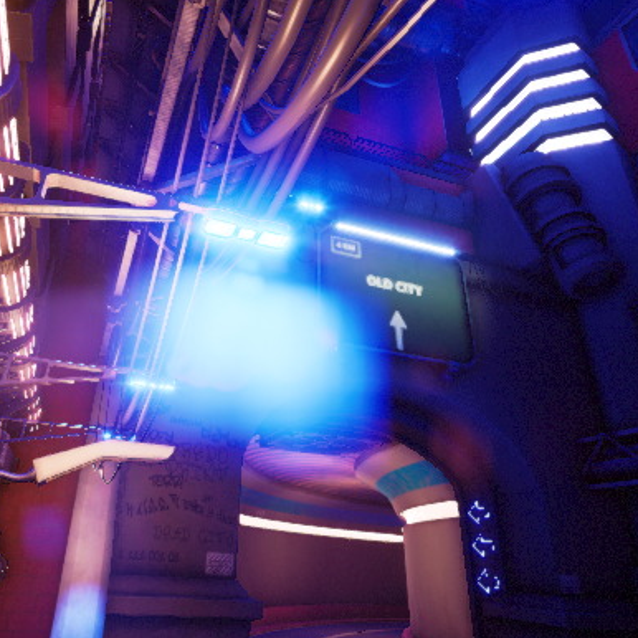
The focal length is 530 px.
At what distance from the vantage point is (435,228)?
101ft

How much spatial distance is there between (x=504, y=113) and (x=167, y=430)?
32.4 meters

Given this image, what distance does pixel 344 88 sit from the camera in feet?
13.2

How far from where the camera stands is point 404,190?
3012cm

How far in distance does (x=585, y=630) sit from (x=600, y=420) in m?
9.23

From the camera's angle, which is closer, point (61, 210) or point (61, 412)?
point (61, 210)

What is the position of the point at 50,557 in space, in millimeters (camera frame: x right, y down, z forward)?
(-9031, 7893, 17332)

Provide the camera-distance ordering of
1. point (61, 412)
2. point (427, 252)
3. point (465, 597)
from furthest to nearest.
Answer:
1. point (465, 597)
2. point (427, 252)
3. point (61, 412)

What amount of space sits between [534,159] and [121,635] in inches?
1123

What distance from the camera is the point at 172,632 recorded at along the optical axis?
1615 centimetres

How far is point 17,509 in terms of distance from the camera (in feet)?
56.8

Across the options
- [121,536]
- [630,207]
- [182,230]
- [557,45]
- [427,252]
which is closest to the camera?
[182,230]

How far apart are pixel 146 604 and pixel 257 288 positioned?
11.8 meters

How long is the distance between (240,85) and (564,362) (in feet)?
88.6

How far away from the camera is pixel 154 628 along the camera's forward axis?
16.0 meters

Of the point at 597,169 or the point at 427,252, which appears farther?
the point at 597,169

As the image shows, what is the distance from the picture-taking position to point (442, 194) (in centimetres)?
3133

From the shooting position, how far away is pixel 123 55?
11024 mm

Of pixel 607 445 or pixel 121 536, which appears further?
pixel 607 445

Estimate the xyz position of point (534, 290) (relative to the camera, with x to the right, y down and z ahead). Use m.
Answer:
(10.72, -1.68, 28.69)

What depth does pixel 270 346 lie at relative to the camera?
21.4m

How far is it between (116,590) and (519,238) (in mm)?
23888

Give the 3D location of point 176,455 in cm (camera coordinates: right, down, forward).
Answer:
(-506, 464, 1830)
